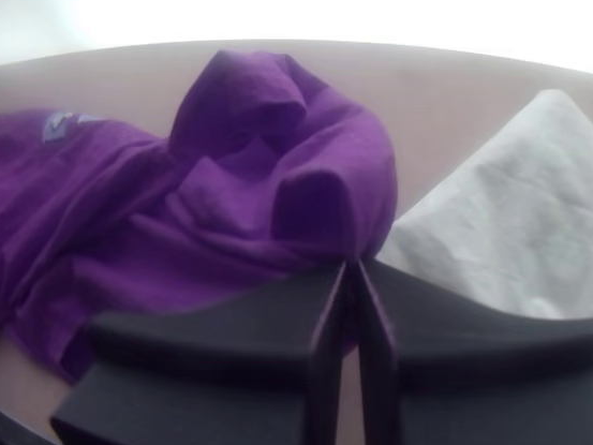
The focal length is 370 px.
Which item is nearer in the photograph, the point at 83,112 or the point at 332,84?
the point at 332,84

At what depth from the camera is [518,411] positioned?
0.036m

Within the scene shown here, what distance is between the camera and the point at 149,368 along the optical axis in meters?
0.047

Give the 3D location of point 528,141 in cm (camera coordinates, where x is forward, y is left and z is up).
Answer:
(21.4, -15.9, 5.3)

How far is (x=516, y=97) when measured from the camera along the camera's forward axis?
276 mm

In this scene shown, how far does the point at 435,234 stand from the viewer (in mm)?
221

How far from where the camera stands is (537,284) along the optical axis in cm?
19.7

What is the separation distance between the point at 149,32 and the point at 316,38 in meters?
0.310

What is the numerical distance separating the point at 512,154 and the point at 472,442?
0.765ft

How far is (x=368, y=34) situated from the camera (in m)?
0.343

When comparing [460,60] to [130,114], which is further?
[130,114]

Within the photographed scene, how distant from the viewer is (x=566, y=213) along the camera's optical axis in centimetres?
19.5

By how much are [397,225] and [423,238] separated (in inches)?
0.92

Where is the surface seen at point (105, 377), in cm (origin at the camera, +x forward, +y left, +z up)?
(4.4, 2.7, -2.3)

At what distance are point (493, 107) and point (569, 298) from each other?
180mm

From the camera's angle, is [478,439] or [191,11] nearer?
[478,439]

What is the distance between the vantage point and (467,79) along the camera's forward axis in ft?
0.956
